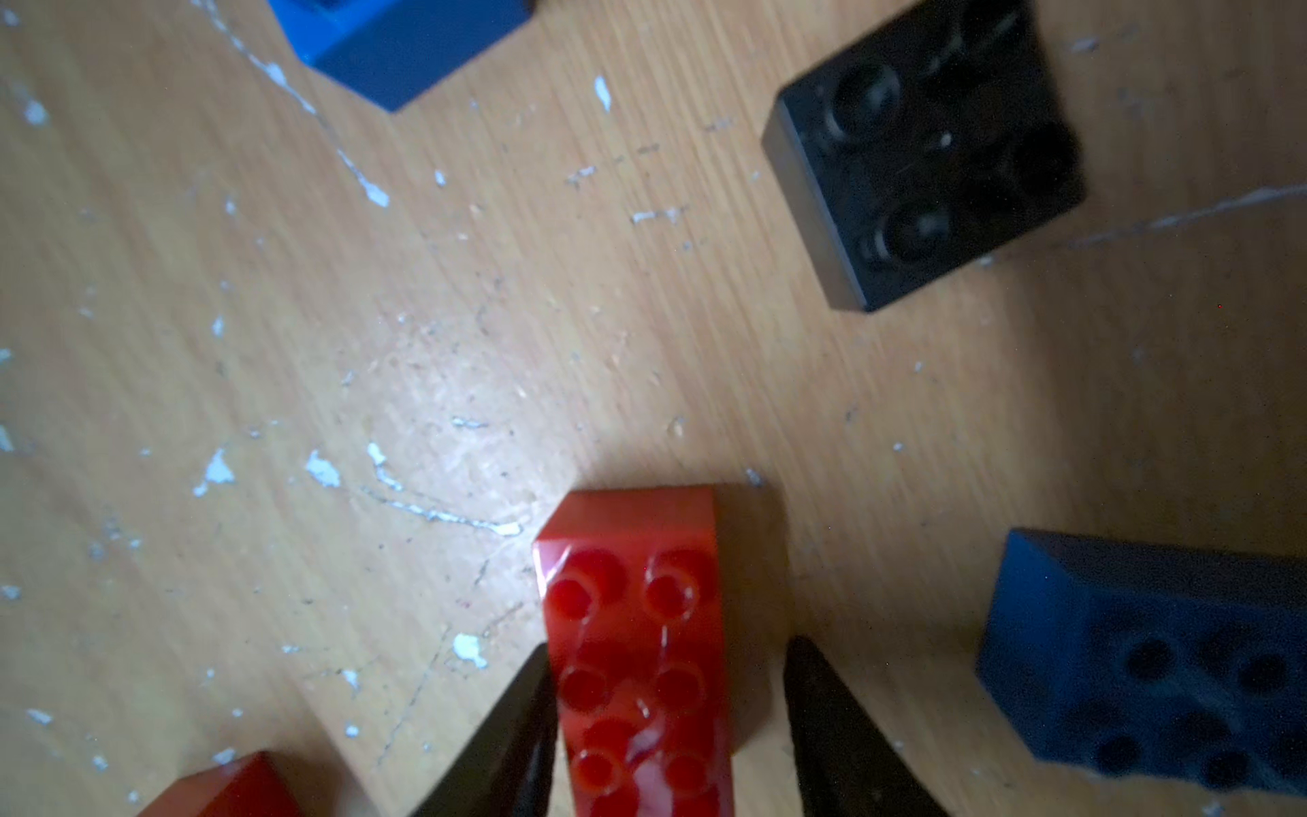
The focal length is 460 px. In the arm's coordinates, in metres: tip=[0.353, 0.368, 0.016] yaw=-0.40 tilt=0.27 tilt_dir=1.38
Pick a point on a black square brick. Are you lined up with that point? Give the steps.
Black square brick: at (920, 154)
Going straight down, the gripper lands at: (664, 666)
Gap right in the picture ≈ 0.034 m
Gap up in the picture ≈ 0.087 m
Picture right, in the arm's axes = (cos(yaw), sin(yaw)) = (cos(-0.40), sin(-0.40)) = (0.921, -0.389)
Picture up, in the arm's axes = (-sin(yaw), cos(yaw)) = (0.389, 0.921)
Move = gap right × picture right + gap up × picture up = 0.034 × (0.921, -0.389) + 0.087 × (0.389, 0.921) = (0.065, 0.067) m
Goal = tip + move = (0.353, 0.368) + (0.065, 0.067) = (0.418, 0.435) m
Distance to move = √(0.065² + 0.067²) = 0.093 m
Lined up (within 0.02 m)? 0.093 ≥ 0.02, so no
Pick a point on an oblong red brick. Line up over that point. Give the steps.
Oblong red brick: at (638, 607)
Going straight down, the gripper lands at: (664, 666)
Gap right in the picture ≈ -0.003 m
Gap up in the picture ≈ 0.023 m
Picture right, in the arm's axes = (cos(yaw), sin(yaw)) = (cos(-0.40), sin(-0.40)) = (0.921, -0.389)
Picture up, in the arm's axes = (-sin(yaw), cos(yaw)) = (0.389, 0.921)
Move = gap right × picture right + gap up × picture up = -0.003 × (0.921, -0.389) + 0.023 × (0.389, 0.921) = (0.006, 0.022) m
Goal = tip + move = (0.353, 0.368) + (0.006, 0.022) = (0.359, 0.390) m
Distance to move = √(0.006² + 0.022²) = 0.023 m
Lined up to begin with (within 0.02 m)? 0.023 ≥ 0.02, so no
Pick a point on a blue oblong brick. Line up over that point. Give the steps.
Blue oblong brick: at (1145, 658)
Going straight down, the gripper lands at: (664, 666)
Gap right in the picture ≈ 0.079 m
Gap up in the picture ≈ 0.017 m
Picture right, in the arm's axes = (cos(yaw), sin(yaw)) = (cos(-0.40), sin(-0.40)) = (0.921, -0.389)
Picture up, in the arm's axes = (-sin(yaw), cos(yaw)) = (0.389, 0.921)
Move = gap right × picture right + gap up × picture up = 0.079 × (0.921, -0.389) + 0.017 × (0.389, 0.921) = (0.079, -0.015) m
Goal = tip + move = (0.353, 0.368) + (0.079, -0.015) = (0.432, 0.353) m
Distance to move = √(0.079² + (-0.015)²) = 0.080 m
Lined up to begin with (within 0.02 m)? 0.080 ≥ 0.02, so no
